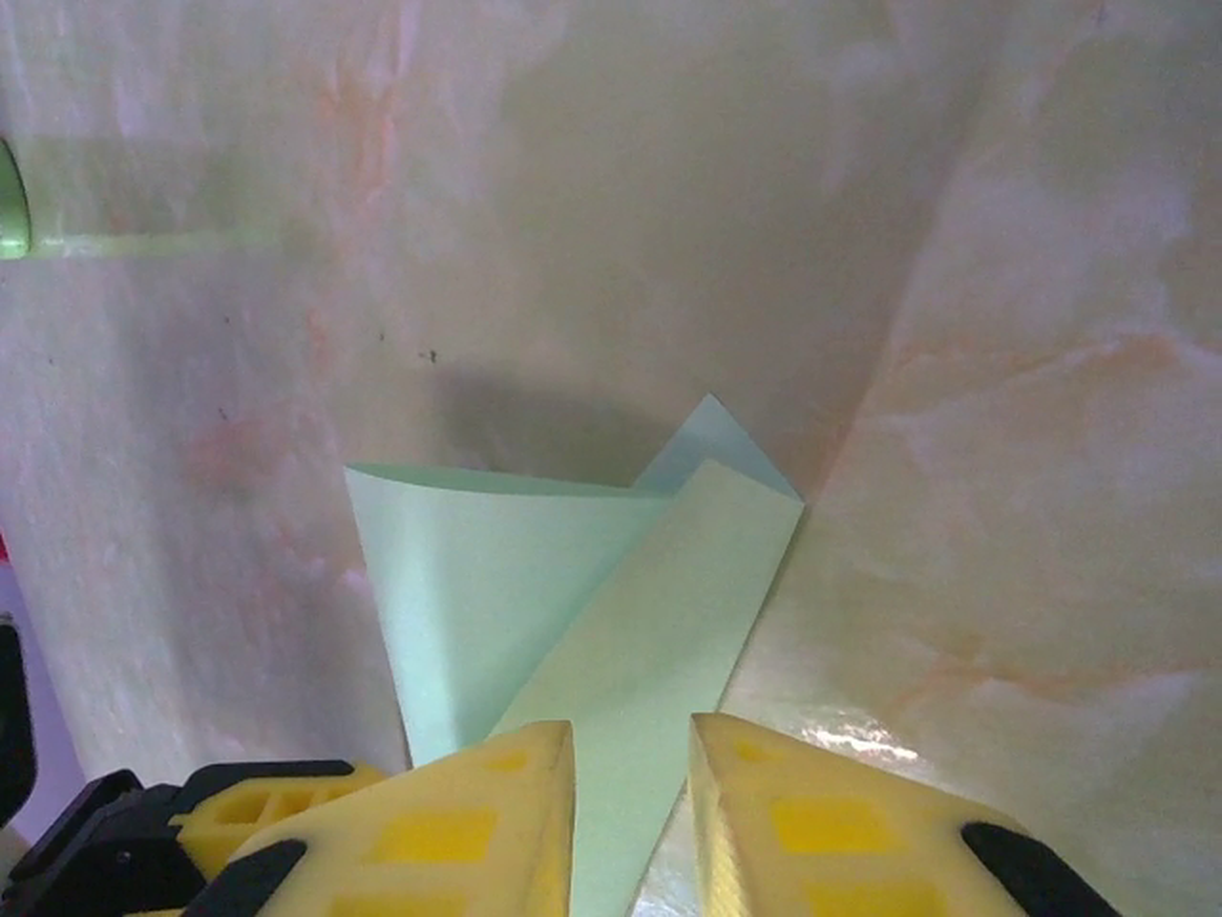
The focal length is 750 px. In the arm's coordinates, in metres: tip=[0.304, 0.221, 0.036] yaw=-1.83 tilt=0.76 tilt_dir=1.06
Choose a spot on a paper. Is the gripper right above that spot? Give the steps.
Paper: at (646, 658)
Going straight down, the gripper lands at: (723, 684)
Error right in the picture ≈ -0.009 m
Error up in the picture ≈ 0.003 m
Picture right, in the arm's axes = (cos(yaw), sin(yaw)) = (cos(-1.83), sin(-1.83)) = (-0.256, -0.967)
Picture up, in the arm's axes = (-sin(yaw), cos(yaw)) = (0.967, -0.256)
Move = error right * picture right + error up * picture up = -0.009 * (-0.256, -0.967) + 0.003 * (0.967, -0.256) = (0.005, 0.008) m
Goal = tip + move = (0.304, 0.221) + (0.005, 0.008) = (0.309, 0.229) m
Length of the move = sqrt(0.005^2 + 0.008^2) = 0.009 m
Lined up (within 0.02 m)? 0.009 < 0.02, so yes
